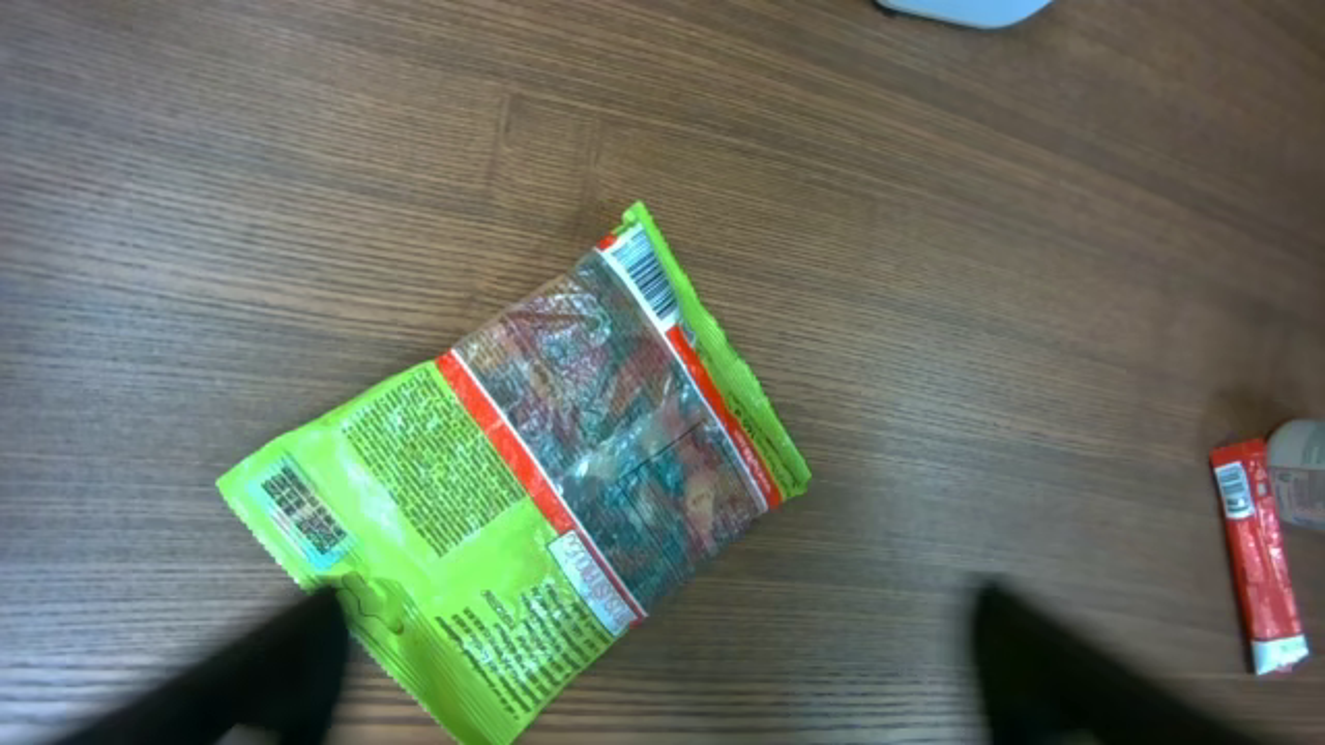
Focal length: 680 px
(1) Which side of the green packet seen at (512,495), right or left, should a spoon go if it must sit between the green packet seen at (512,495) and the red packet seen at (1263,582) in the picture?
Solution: right
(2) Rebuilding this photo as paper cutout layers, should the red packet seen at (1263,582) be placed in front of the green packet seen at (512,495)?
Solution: no
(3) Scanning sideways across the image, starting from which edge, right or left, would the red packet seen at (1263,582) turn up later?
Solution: left
